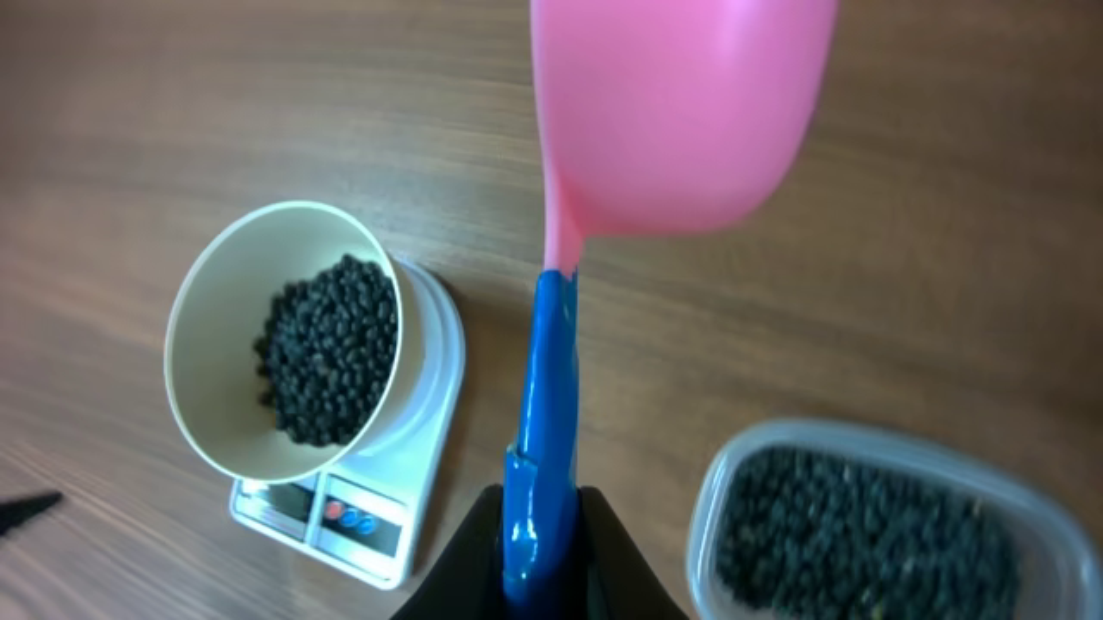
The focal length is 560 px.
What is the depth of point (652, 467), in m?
0.355
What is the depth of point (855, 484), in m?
0.287
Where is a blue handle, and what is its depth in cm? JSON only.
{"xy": [542, 493], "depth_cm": 7.2}
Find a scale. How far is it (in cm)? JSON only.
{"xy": [342, 515], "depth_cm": 38.8}
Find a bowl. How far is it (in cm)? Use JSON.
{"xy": [293, 238], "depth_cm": 36.9}
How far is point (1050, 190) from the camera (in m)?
0.320
